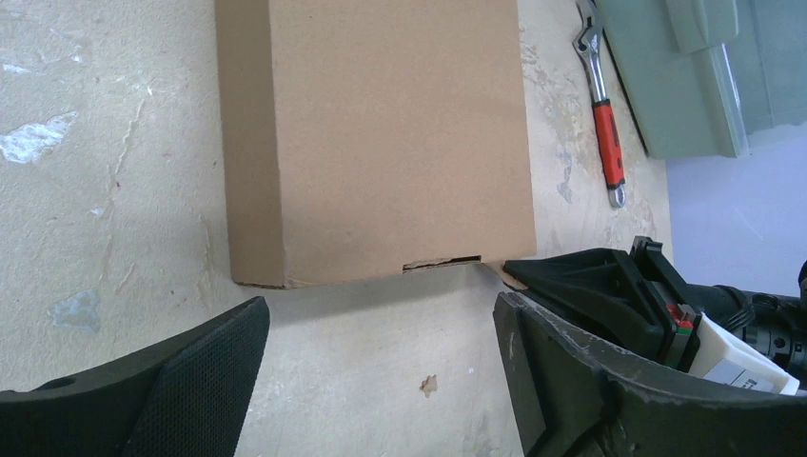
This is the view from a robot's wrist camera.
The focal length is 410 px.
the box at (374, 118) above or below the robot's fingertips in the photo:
above
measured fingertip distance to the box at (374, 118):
93 mm
